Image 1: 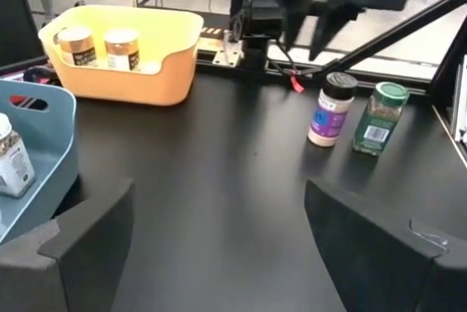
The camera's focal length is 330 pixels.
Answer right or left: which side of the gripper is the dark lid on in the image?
Right
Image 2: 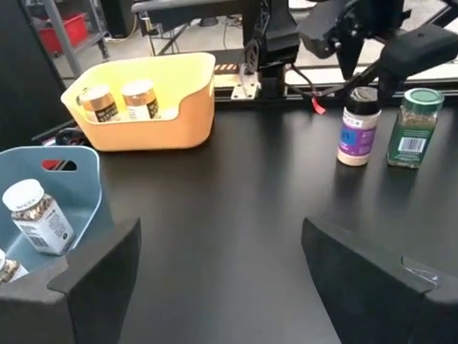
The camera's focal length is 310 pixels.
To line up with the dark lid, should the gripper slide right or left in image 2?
Right
